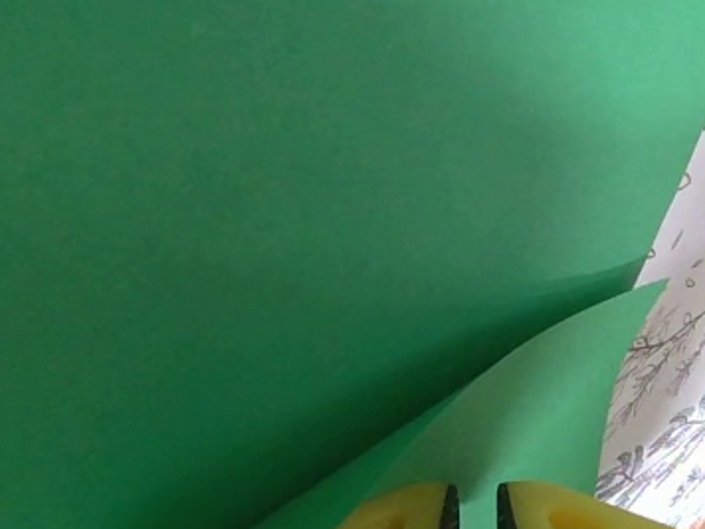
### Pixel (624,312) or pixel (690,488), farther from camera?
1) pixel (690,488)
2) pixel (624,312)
1) pixel (690,488)

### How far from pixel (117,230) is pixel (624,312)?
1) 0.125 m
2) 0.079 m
2) 0.079 m

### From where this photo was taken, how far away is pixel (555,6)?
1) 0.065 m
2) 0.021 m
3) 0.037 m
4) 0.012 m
1) 0.065 m

